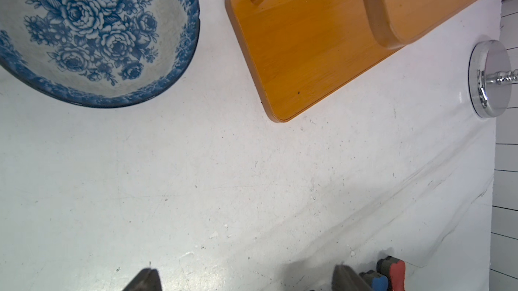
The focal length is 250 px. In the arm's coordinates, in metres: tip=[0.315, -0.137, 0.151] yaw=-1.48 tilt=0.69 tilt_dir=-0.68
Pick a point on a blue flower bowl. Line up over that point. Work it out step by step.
Blue flower bowl: at (75, 9)
Spot straight below the gripper: (160, 200)
Error right in the picture: about -0.060 m
Error up in the picture: about 0.134 m
Picture right, in the arm's axes = (cos(yaw), sin(yaw)) = (cos(-1.48), sin(-1.48)) = (0.091, -0.996)
Picture up, in the arm's axes = (-sin(yaw), cos(yaw)) = (0.996, 0.091)
Move = error right * picture right + error up * picture up = -0.060 * (0.091, -0.996) + 0.134 * (0.996, 0.091) = (0.128, 0.072) m
Goal = tip + move = (0.315, -0.137) + (0.128, 0.072) = (0.443, -0.065) m
Length of the move = sqrt(0.128^2 + 0.072^2) = 0.147 m
Already lined up (within 0.02 m)? 0.147 >= 0.02, so no
